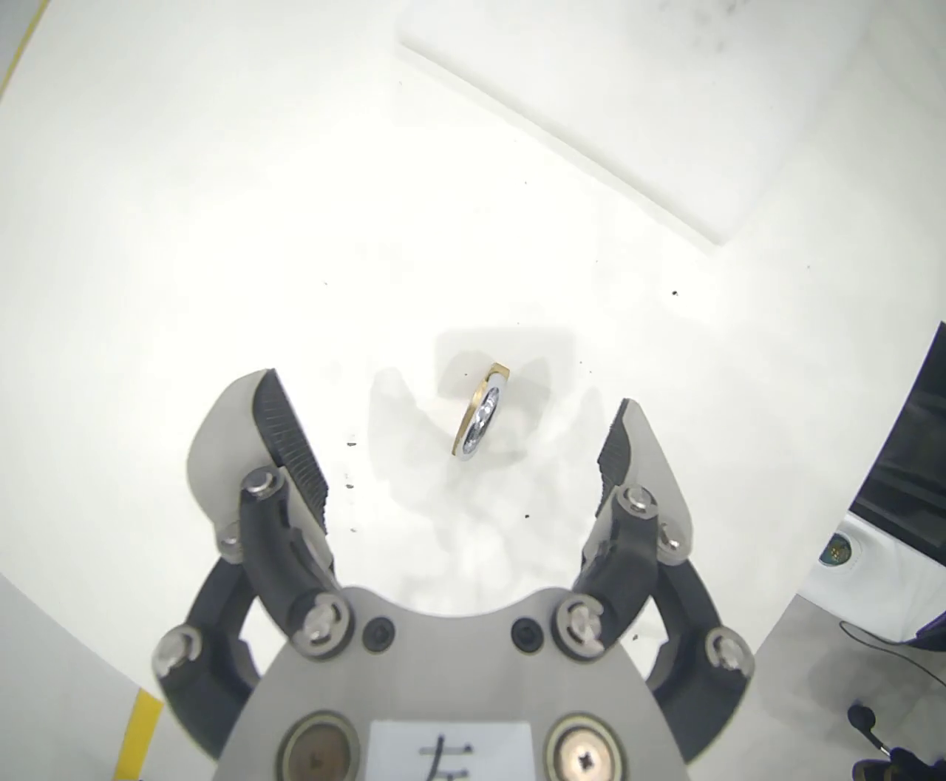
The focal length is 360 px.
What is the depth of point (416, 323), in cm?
18.7
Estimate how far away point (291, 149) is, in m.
0.184
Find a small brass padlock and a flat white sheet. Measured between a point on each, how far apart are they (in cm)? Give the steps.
Small brass padlock: at (478, 416), depth ≈ 17.5 cm
Flat white sheet: at (576, 134), depth ≈ 17.3 cm
Offset in the image plane ≈ 14.9 cm
Depth offset = 17.5 - 17.3 = 0.2 cm
Distance = sqrt(offset in the image plane^2 + depth offset^2) = sqrt(14.9^2 + 0.2^2) = 14.9 cm
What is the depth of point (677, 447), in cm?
18.4
